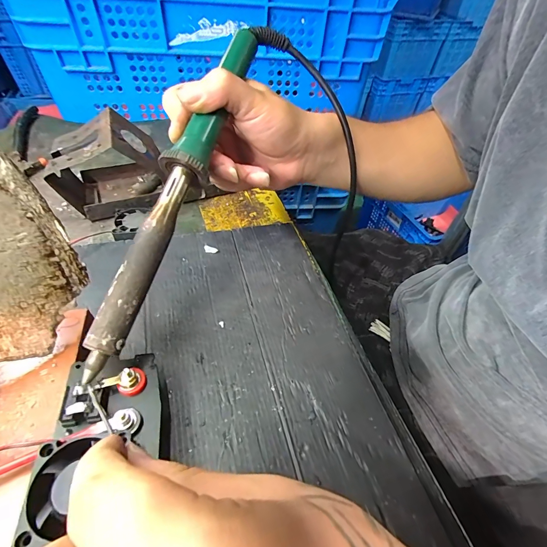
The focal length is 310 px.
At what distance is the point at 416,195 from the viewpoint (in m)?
0.348

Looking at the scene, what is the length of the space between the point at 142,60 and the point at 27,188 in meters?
0.445

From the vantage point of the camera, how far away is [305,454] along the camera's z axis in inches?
7.37

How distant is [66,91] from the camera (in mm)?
511

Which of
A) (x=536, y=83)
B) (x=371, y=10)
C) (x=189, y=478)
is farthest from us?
(x=371, y=10)

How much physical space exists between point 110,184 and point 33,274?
0.687ft

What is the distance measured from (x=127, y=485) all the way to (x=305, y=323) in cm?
17.7

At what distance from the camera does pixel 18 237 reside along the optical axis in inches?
6.66

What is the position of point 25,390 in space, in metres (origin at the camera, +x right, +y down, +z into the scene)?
(-0.144, 0.068, 0.183)

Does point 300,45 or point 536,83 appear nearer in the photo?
point 536,83

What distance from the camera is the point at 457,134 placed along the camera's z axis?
320 mm

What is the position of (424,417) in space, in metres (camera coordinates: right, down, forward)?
(0.156, 0.148, 0.325)

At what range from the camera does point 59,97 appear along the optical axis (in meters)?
0.517

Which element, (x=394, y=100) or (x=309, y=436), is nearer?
(x=309, y=436)

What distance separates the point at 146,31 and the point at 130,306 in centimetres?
48.5

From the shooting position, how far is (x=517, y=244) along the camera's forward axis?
0.251m

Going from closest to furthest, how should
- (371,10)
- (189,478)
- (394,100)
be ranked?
(189,478) < (371,10) < (394,100)

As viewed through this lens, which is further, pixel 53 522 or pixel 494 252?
pixel 494 252

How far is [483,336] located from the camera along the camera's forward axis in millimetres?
287

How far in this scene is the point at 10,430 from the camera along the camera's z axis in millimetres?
169

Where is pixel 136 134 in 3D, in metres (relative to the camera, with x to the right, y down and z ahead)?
(-0.137, -0.139, 0.314)

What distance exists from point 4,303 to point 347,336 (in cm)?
22.4

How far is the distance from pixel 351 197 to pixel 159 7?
40.7cm
